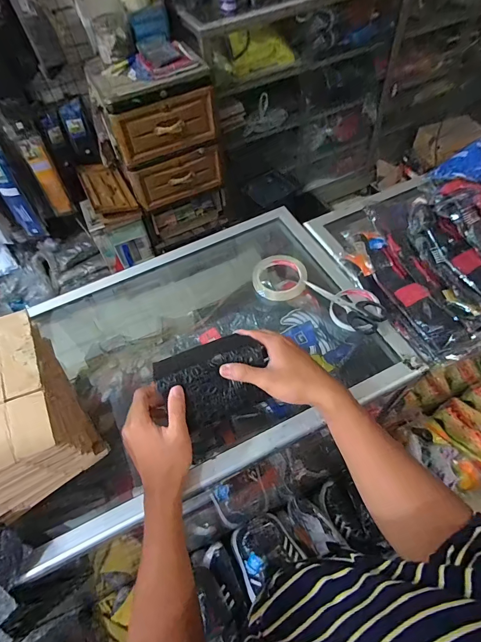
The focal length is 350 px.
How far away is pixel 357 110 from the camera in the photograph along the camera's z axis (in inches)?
81.69

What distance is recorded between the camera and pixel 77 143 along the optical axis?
1713 millimetres

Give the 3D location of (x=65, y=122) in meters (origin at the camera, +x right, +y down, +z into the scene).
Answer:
(-0.778, -0.861, 1.632)

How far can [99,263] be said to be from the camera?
1898 mm

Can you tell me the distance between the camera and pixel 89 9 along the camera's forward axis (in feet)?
4.789

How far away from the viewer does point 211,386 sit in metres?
0.440

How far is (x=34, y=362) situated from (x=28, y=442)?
103 mm

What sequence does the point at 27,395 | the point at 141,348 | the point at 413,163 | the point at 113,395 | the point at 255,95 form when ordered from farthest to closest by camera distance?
the point at 413,163
the point at 255,95
the point at 141,348
the point at 113,395
the point at 27,395

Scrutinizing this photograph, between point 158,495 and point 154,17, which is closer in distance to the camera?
point 158,495

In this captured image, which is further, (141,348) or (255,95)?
(255,95)

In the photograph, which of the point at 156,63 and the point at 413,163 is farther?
the point at 413,163

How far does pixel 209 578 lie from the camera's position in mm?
930

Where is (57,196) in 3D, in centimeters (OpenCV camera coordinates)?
(-88.3, -58.4, 173.3)

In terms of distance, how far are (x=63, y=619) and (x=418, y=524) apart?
0.944 metres

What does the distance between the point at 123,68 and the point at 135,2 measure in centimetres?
20.5

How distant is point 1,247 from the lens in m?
1.815

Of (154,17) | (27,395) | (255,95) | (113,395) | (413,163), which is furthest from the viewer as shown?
(413,163)

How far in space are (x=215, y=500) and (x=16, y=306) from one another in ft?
4.824

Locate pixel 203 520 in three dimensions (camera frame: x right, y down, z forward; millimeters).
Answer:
(-119, 644, 1046)

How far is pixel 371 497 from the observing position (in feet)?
1.322

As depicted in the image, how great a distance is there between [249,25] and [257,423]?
1.646 metres

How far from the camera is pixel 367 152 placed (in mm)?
2242

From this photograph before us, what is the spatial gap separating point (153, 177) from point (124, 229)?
0.912ft
